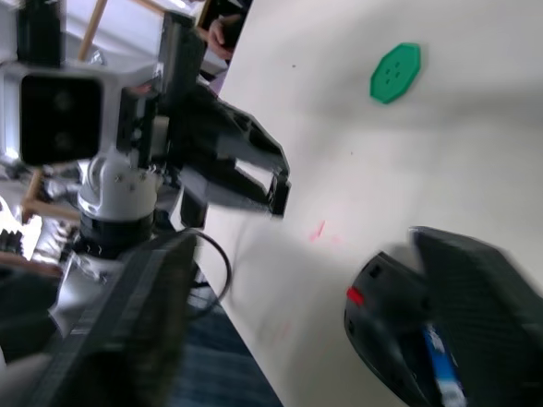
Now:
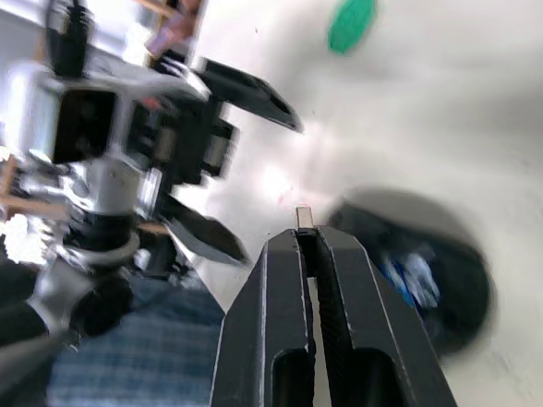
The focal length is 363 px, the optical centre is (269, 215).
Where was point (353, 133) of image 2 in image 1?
[395, 183]
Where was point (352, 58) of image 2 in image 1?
[396, 107]
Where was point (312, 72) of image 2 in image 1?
[353, 116]
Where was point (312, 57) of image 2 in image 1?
[353, 102]
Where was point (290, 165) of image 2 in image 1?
[325, 207]
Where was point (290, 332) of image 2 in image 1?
on the gripper
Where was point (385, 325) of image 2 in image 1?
on the gripper
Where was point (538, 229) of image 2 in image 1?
out of view
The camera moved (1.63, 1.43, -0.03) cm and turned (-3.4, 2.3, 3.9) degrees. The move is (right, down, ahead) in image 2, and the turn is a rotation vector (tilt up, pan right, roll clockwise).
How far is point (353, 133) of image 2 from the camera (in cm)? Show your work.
Match in image 1: (395, 183)
Lens distortion: small
With the camera's turn undone = (395, 183) rotated by (3.4, -2.3, -3.9) degrees = (377, 154)
Parallax in x = 377 − 353 = 24 px
Pixels from centre = 377 − 269 = 108 px
Depth = (focal length × move right − pixels from centre × move ahead) / parallax = (363 × 1.63 − 108 × (-0.03)) / 24 = (591.69 − (-3.24)) / 24 = 594.93 / 24 = 24.8 cm
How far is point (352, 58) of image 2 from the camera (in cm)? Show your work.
Match in image 1: (396, 107)
Lens distortion: small
With the camera's turn undone = (396, 107) rotated by (3.4, -2.3, -3.9) degrees = (374, 77)
Parallax in x = 374 − 352 = 22 px
Pixels from centre = 374 − 269 = 105 px
Depth = (focal length × move right − pixels from centre × move ahead) / parallax = (363 × 1.63 − 105 × (-0.03)) / 22 = (591.69 − (-3.15)) / 22 = 594.84 / 22 = 27.0 cm
